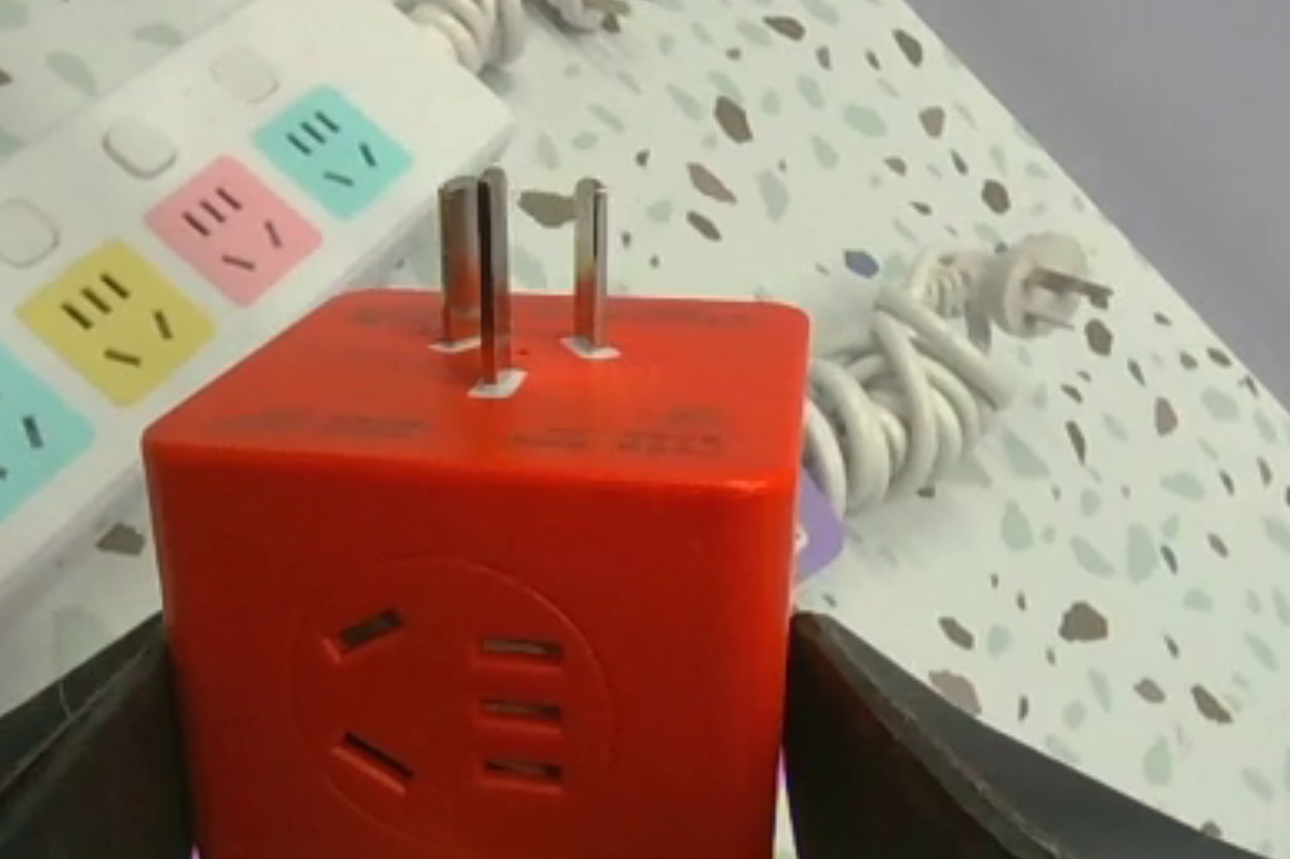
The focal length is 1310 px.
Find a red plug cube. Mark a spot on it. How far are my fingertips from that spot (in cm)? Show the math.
Where the fingertips would meet: pixel (494, 645), depth: about 14.9 cm
Red plug cube: pixel (475, 558), depth: about 11.2 cm
Forward = object depth - fingertip depth = 11.2 - 14.9 = -3.7 cm
Right of the fingertips: about -0.1 cm
Down from the fingertips: about -1.2 cm
Distance = sqrt(forward^2 + right^2 + down^2) = sqrt((-3.7)^2 + (-0.1)^2 + (-1.2)^2) = 3.9 cm
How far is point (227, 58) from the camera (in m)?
0.349
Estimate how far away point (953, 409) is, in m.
0.389
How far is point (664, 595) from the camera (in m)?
0.110
